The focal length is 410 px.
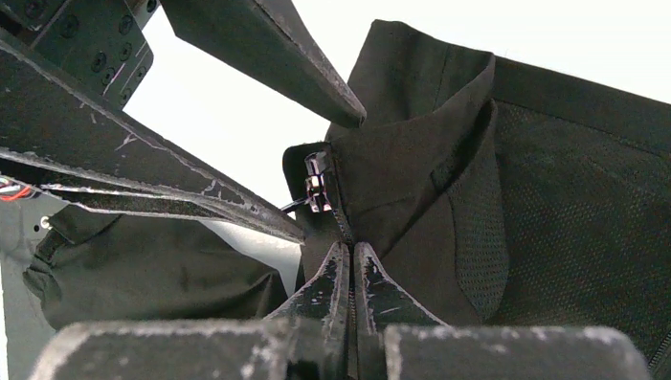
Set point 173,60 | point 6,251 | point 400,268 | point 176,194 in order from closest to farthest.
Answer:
point 176,194 < point 400,268 < point 173,60 < point 6,251

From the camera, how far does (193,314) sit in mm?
272

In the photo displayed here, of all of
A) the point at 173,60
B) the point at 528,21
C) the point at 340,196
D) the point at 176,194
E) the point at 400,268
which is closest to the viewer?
the point at 176,194

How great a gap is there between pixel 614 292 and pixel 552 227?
2.03 inches

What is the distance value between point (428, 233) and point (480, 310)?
0.076 meters

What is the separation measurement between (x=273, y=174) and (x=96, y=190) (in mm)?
185

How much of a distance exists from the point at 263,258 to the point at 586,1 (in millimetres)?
274

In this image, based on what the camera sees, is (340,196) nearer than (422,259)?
Yes

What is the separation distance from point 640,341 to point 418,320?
23.4cm

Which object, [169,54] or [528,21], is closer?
[528,21]

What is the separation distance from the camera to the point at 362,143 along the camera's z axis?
14.3 cm

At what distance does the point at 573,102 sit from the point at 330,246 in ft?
0.648

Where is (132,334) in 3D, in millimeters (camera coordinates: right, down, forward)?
(-17, 12, 35)

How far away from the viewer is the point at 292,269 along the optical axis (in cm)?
29.3

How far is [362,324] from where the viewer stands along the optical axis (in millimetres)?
76

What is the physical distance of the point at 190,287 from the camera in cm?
27.0

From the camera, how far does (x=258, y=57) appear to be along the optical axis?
139mm

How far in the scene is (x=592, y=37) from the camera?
250mm

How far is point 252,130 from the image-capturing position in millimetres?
315

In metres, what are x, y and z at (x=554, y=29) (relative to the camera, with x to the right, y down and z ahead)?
(0.139, -0.102, 0.256)

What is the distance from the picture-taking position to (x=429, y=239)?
0.176 meters

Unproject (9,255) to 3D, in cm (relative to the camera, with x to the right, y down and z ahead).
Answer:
(-28.8, 5.8, 37.2)

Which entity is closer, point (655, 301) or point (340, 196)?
point (340, 196)
